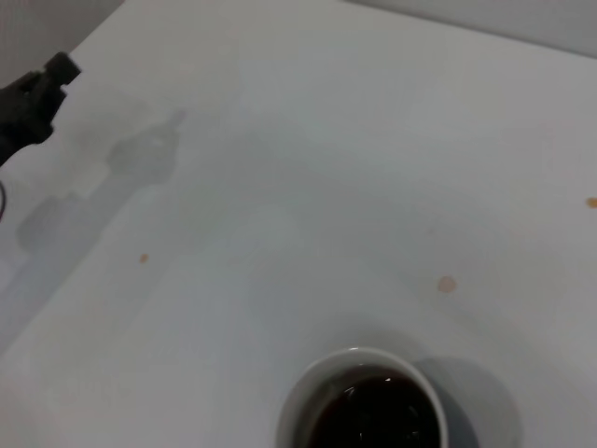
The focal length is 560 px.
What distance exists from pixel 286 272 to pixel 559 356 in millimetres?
186

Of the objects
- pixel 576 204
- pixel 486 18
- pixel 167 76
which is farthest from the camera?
pixel 167 76

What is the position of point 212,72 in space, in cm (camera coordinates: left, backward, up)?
(9.4, -57.5, 15.5)

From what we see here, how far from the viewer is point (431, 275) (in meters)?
0.37

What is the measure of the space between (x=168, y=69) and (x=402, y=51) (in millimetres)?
255

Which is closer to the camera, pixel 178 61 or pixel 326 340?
pixel 326 340

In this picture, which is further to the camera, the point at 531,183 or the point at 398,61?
the point at 398,61

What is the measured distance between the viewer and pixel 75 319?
46.0 centimetres

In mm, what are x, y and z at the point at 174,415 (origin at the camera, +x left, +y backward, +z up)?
(87, -383, -128)

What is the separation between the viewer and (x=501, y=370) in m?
0.33

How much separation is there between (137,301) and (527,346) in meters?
0.29

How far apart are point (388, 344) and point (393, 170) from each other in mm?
138

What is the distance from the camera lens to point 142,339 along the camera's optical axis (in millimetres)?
426

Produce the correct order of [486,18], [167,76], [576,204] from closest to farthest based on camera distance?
[576,204], [486,18], [167,76]

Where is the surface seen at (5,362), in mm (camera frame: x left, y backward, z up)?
(243, -462, -111)

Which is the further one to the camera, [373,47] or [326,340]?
[373,47]

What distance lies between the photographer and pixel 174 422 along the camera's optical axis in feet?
1.25

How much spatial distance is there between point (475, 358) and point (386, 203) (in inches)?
5.12

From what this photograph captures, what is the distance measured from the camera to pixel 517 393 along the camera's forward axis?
1.039 ft

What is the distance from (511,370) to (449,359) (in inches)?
1.37

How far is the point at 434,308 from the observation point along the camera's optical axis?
1.178 feet

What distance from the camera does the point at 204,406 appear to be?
0.38m

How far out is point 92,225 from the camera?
0.51 meters
